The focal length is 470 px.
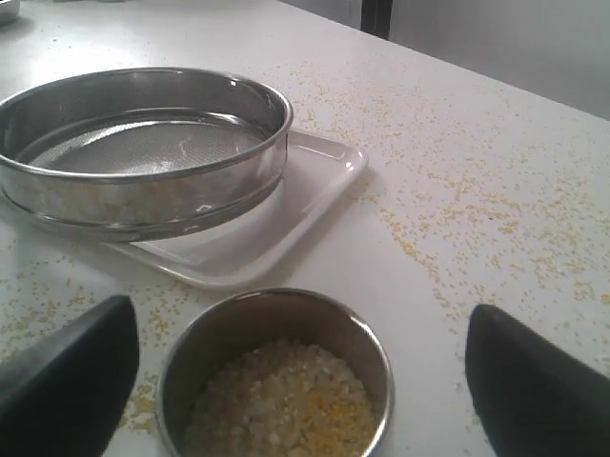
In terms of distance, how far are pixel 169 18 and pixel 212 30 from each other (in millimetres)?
109

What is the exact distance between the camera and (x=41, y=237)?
30.9cm

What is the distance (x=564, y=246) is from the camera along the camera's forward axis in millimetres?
315

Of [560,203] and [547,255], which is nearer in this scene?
[547,255]

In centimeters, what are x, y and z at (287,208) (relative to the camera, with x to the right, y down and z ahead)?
(-1.3, 0.0, 34.3)

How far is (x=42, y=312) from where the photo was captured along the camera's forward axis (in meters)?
0.257

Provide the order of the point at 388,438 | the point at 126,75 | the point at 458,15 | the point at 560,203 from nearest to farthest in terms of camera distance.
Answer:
1. the point at 388,438
2. the point at 560,203
3. the point at 126,75
4. the point at 458,15

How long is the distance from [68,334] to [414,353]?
0.185 m

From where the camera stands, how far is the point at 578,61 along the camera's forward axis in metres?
0.832

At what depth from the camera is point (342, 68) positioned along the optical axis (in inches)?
23.65

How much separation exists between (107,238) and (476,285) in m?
0.223

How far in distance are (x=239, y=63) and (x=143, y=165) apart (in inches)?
10.98

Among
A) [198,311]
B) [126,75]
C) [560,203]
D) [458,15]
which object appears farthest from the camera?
[458,15]

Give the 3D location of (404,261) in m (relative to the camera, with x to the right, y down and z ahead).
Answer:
(0.064, 0.033, 0.300)

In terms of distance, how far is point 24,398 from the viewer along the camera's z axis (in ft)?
0.241

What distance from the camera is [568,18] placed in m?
0.822

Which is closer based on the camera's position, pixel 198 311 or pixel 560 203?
pixel 198 311

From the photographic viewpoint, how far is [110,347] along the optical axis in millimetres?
94

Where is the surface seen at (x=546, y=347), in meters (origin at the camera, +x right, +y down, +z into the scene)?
(0.045, 0.025, 0.088)

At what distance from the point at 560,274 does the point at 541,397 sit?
0.252 metres

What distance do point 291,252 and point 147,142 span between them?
0.619 ft

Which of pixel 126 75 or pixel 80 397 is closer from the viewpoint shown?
pixel 80 397

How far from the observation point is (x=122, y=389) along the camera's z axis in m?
0.099
